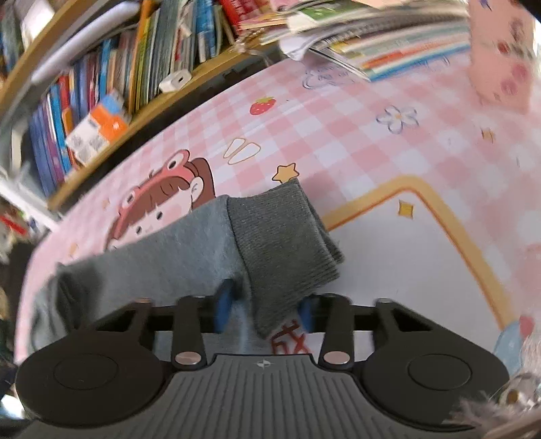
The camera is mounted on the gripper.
How far does the camera sit from the bookshelf at (101, 101) in metres? If it isn't there, say "unknown".
=> 0.355 metres.
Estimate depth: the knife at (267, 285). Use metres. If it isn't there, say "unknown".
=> unknown
How far is the point at (78, 288) from where the picture was taken in metres?
=> 0.240 metres.
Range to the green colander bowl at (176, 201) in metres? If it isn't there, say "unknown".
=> unknown
